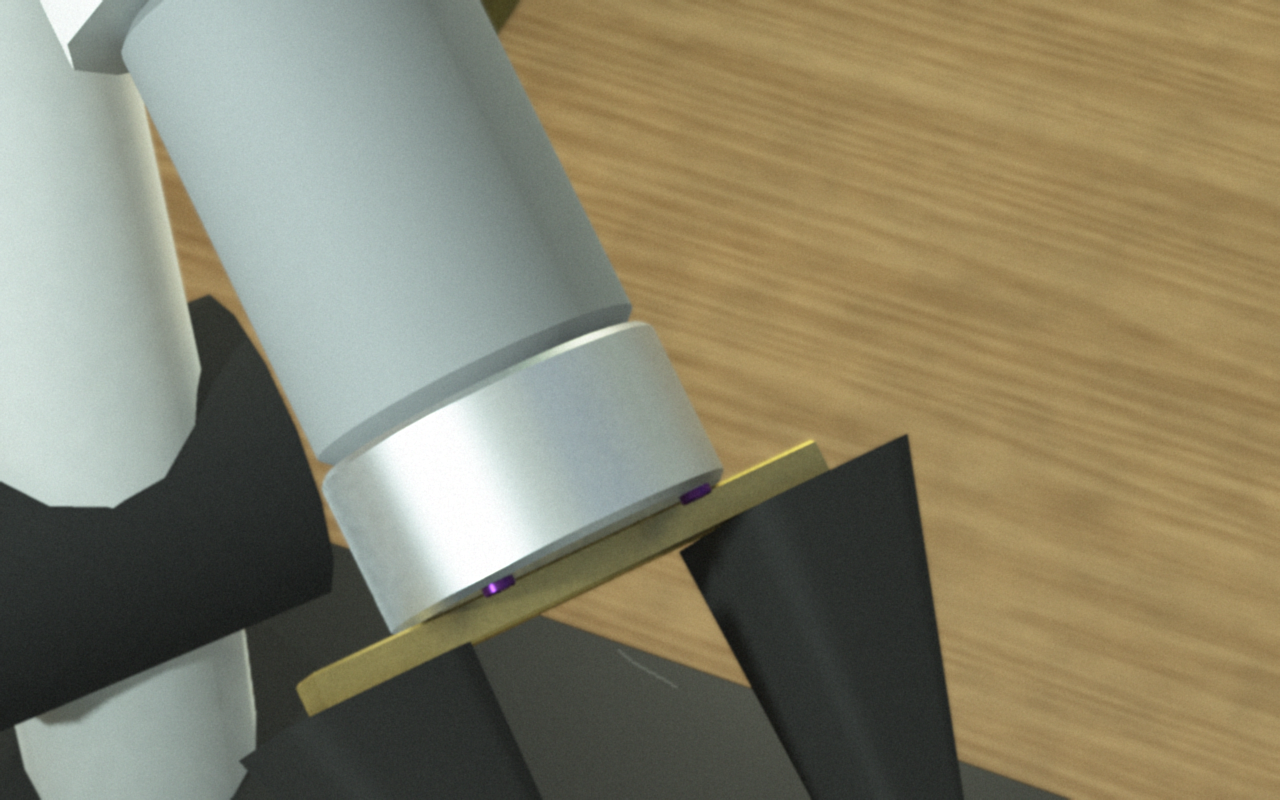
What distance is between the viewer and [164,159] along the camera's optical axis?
226.8 centimetres

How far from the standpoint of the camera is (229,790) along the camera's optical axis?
2.918 feet

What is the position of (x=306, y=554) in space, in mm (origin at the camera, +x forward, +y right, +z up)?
(810, -87, -40)

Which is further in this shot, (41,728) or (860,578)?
(41,728)

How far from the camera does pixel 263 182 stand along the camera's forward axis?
446 millimetres

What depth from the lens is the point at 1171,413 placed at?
6.968ft

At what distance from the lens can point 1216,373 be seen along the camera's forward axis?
2149mm

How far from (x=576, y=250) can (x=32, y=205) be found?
0.987 ft

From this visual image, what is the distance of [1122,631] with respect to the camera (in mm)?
2001

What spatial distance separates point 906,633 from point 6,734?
50.2cm

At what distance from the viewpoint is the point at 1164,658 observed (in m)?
1.987

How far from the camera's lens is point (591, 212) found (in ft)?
7.350

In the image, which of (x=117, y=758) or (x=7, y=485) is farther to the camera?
(x=117, y=758)

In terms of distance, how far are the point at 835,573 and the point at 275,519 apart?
0.362 meters

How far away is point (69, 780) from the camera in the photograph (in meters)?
0.866

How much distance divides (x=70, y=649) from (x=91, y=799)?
97 mm

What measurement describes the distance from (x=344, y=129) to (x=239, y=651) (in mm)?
439

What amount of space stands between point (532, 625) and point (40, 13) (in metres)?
0.339

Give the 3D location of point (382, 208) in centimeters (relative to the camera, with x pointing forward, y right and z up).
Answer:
(44.1, -3.7, 2.7)

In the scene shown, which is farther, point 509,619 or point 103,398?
point 103,398

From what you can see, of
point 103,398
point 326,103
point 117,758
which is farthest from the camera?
point 117,758

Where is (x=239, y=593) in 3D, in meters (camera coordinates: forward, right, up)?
(0.805, -0.104, -0.050)

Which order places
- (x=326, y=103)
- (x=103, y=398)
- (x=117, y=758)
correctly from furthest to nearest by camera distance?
(x=117, y=758)
(x=103, y=398)
(x=326, y=103)
